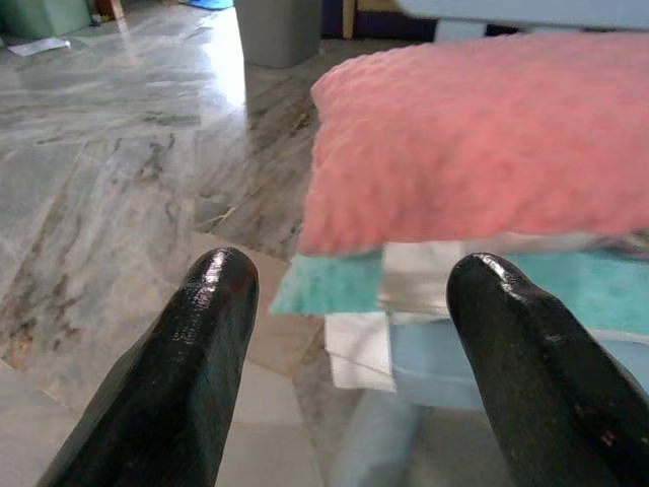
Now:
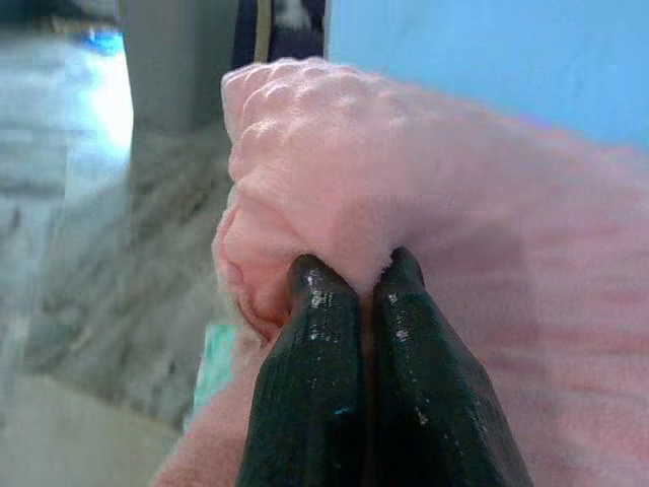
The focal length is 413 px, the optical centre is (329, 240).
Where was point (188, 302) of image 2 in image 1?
[300, 189]
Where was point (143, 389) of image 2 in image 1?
[274, 241]
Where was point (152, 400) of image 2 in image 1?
[280, 248]
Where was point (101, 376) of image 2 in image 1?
[245, 234]
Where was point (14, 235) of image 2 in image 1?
[173, 150]
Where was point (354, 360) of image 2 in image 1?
on the gripper
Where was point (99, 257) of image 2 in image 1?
[232, 161]
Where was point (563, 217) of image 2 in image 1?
out of view
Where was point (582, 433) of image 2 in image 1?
out of view
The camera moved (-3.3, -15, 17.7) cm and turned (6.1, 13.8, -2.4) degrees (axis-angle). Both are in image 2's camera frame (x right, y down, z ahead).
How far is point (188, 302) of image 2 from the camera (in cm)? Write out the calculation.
In image 1: (300, 189)
Lens distortion: small
Corrected for the turn = (300, 189) rotated by (-6.1, -13.8, 2.4) degrees = (198, 229)
Shift in y = 229 - 302 = -73 px
Pixels from centre = 229 - 240 = -11 px
Depth = (focal length * move down - pixels from centre * move ahead) / shift = (413 * (-15) - (-11) * 17.7) / (-73) = (-6195 - (-194.7)) / (-73) = -6000.3 / (-73) = 82.2 cm
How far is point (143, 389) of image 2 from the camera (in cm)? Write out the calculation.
In image 1: (274, 241)
Lens distortion: small
Corrected for the turn = (274, 241) rotated by (-6.1, -13.8, 2.4) degrees = (166, 282)
Shift in y = 282 - 389 = -107 px
Pixels from centre = 282 - 240 = 42 px
Depth = (focal length * move down - pixels from centre * move ahead) / shift = (413 * (-15) - 42 * 17.7) / (-107) = (-6195 - 743.4) / (-107) = -6938.4 / (-107) = 64.8 cm
